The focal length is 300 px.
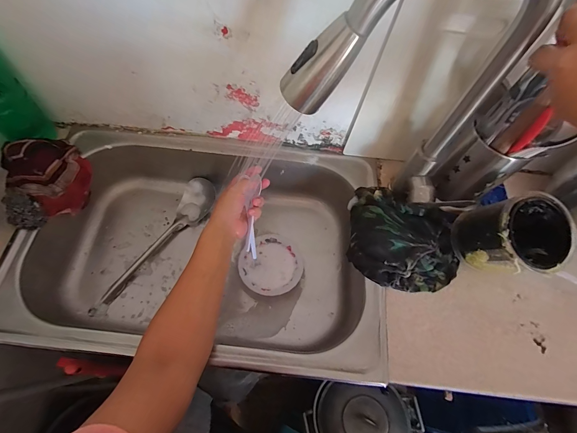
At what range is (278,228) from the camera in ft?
2.154

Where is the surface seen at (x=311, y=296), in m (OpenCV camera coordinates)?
(0.043, 0.159, 0.590)

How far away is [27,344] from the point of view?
0.413 m

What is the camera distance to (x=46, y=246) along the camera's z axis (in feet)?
1.689

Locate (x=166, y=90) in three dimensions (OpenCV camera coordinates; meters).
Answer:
(-0.207, -0.213, 0.509)

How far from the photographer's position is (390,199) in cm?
54.3

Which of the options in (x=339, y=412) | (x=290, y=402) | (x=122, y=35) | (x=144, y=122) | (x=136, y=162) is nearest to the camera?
(x=122, y=35)

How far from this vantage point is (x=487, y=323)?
18.87 inches

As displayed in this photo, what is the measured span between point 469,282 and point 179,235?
0.551 meters

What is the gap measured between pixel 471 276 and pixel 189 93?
0.562 metres

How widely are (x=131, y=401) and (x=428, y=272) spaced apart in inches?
17.55

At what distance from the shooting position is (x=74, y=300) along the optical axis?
0.543 metres

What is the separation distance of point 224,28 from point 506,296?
0.589 meters

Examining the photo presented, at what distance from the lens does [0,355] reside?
0.656 m

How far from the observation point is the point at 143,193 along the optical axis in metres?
0.647

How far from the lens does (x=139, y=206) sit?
639 mm

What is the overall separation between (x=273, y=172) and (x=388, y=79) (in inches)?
10.33

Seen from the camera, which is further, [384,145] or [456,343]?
[384,145]

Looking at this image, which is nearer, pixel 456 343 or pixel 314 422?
pixel 456 343

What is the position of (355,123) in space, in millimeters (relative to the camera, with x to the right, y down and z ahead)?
(115, -161, 536)

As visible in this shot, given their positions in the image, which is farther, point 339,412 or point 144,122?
point 339,412

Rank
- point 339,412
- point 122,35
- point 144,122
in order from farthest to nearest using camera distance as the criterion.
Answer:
point 339,412
point 144,122
point 122,35

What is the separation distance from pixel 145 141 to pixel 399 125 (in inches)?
19.04
